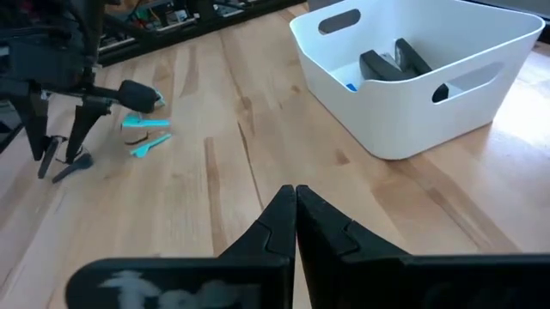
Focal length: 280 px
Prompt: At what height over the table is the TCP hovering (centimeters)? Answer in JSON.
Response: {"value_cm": 9.9}

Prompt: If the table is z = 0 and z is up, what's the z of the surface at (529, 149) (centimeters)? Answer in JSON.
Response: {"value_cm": 0.0}

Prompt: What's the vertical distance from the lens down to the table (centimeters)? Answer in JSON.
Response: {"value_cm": 18.6}

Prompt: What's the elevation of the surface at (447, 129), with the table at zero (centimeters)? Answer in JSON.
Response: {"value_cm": 1.7}

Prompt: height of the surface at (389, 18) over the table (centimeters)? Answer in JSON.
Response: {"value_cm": 5.1}

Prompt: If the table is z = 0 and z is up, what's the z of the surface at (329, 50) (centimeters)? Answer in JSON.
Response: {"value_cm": 3.2}

